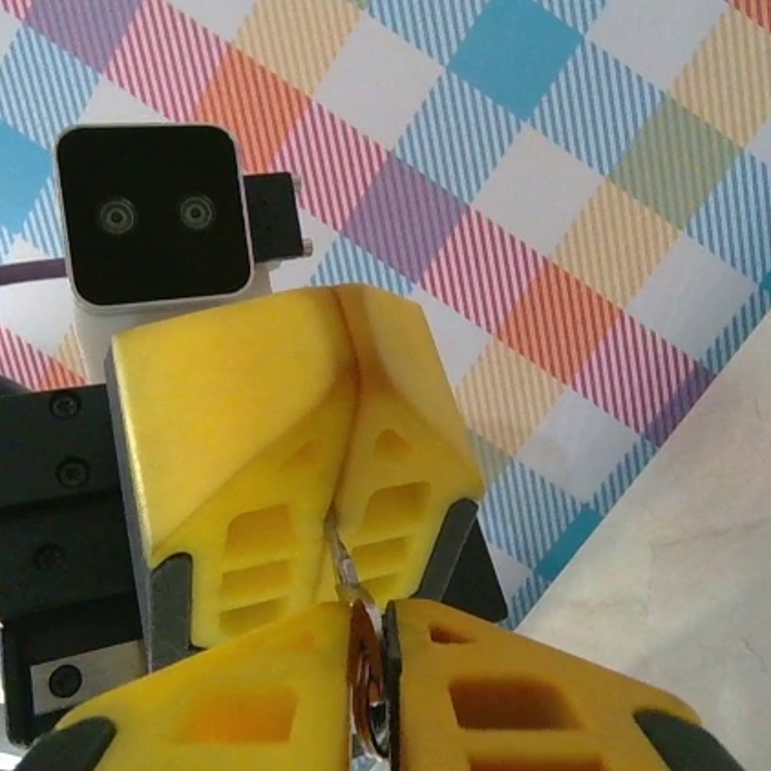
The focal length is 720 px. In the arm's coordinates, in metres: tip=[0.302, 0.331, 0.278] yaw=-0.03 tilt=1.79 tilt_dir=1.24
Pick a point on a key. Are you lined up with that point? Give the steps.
Key: pixel (340, 559)
Where the gripper would land if lowered straight down: (372, 638)
Error right in the image ≈ 0.004 m
Error up in the image ≈ 0.010 m
Image right, in the arm's axes = (cos(yaw), sin(yaw)) = (cos(-0.03), sin(-0.03)) = (1.000, -0.030)
Image up, in the arm's axes = (-sin(yaw), cos(yaw)) = (0.030, 1.000)
Move = error right × image right + error up × image up = 0.004 × (1.000, -0.030) + 0.010 × (0.030, 1.000) = (0.004, 0.010) m
Goal = tip + move = (0.302, 0.331) + (0.004, 0.010) = (0.306, 0.341) m
Length of the move = √(0.004² + 0.010²) = 0.011 m
Lined up (within 0.02 m)? 0.011 < 0.02, so yes
